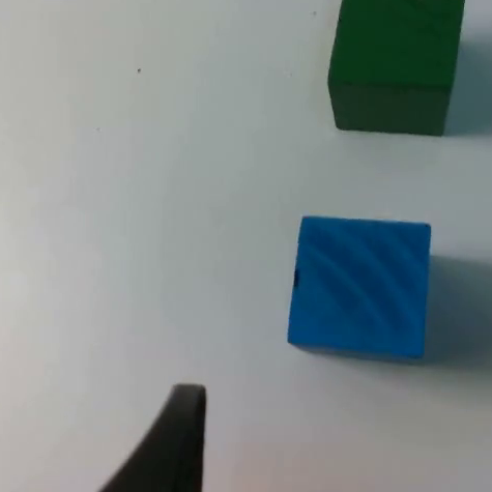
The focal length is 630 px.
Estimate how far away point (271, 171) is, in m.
0.309
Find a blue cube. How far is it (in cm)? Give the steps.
Pixel: (360, 287)
Endpoints: (293, 283), (428, 292)
Size in pixels = √((428 − 293)² + (292 − 283)²) = 135 px
Real size ≈ 4.9 cm
Depth = focal length × real size / size in pixels = 630 × 4.9 / 135 = 22.9 cm
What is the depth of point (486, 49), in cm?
29.8
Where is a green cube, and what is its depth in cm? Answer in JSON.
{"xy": [397, 63], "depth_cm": 25.5}
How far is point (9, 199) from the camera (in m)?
0.343
